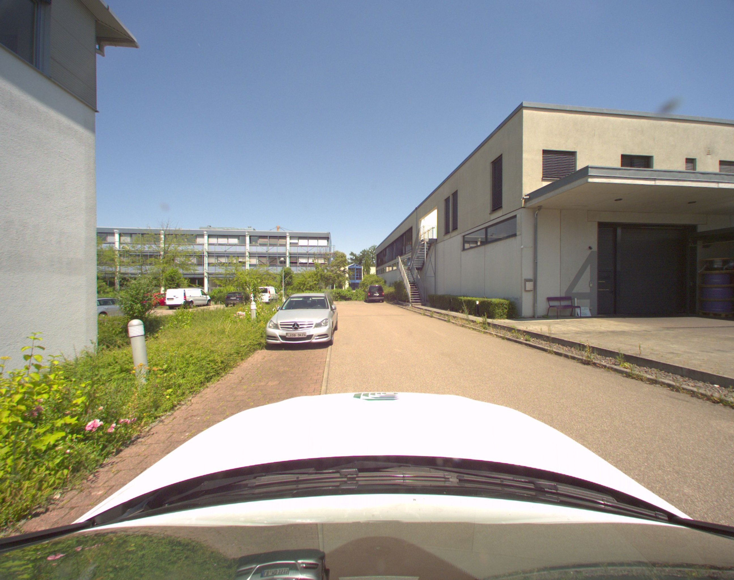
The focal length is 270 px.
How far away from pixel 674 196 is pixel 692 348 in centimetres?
776

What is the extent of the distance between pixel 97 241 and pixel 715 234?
23.4 metres

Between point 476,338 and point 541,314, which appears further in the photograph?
point 541,314

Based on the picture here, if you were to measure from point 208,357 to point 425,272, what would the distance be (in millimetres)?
21624

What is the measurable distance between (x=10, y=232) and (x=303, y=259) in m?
37.7

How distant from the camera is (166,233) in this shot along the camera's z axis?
36083mm

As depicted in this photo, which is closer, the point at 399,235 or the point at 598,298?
the point at 598,298

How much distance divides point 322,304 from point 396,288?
17.0m

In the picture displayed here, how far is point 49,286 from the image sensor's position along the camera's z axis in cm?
624

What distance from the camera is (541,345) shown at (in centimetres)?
701

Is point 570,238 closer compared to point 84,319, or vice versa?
point 84,319

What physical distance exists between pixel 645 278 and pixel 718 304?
2713mm

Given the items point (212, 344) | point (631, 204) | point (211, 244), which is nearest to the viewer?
point (212, 344)

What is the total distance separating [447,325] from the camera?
451 inches

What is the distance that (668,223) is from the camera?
41.3ft

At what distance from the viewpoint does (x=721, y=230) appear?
11482mm

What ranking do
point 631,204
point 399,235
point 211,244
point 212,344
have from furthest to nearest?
point 211,244 → point 399,235 → point 631,204 → point 212,344

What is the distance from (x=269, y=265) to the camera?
42315mm

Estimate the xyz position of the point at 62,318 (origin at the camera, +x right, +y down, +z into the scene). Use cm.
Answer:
(-735, 71, 652)

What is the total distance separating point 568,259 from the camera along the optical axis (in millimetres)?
12060

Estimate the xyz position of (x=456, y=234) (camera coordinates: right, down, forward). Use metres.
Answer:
(5.66, -3.58, 18.42)

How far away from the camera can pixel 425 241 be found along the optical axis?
21.8m

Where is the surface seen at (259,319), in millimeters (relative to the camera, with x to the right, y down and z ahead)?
(-3532, 950, 8636)
